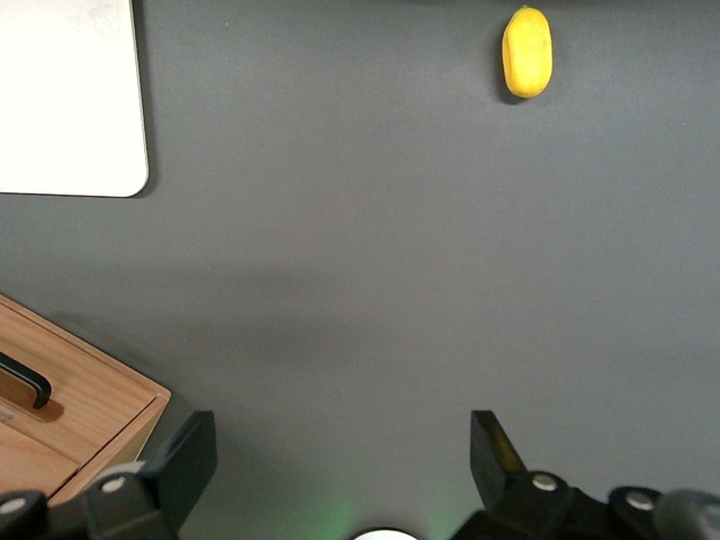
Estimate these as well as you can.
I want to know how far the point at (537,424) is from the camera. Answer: I'd estimate 595 mm.
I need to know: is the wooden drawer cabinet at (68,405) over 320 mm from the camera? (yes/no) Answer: Yes.
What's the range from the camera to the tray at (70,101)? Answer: It's roughly 506 mm from the lens.
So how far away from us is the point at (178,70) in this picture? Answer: Looks like 495 mm.
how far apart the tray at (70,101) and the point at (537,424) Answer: Close to 721 mm.
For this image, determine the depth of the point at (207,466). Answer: I'd estimate 136 mm.
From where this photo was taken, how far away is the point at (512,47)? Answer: The depth is 439 mm.
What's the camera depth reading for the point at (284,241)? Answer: The camera is 542 mm from the point at (284,241).
